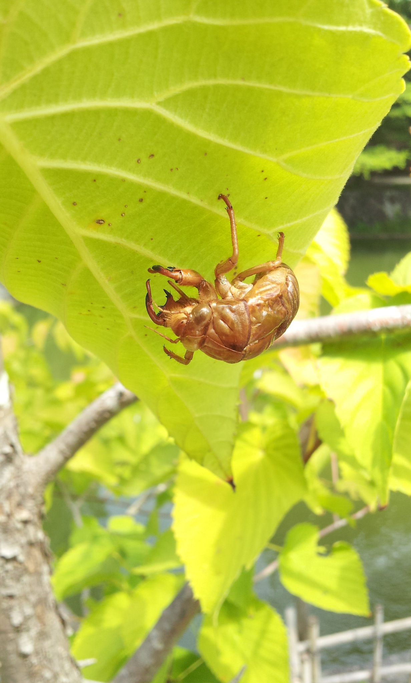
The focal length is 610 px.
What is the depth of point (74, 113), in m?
0.075
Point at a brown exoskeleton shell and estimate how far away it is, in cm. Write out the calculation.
Pixel: (231, 310)
Opposite edges: (155, 330), (298, 289)
Size in pixels = √((298 − 155)² + (330 − 289)²) = 149 px
Real size ≈ 2.8 cm
Distance = focal length × real size / size in pixels = 610 × 2.8 / 149 = 11.5 cm
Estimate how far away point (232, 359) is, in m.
0.109
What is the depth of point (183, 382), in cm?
11.1
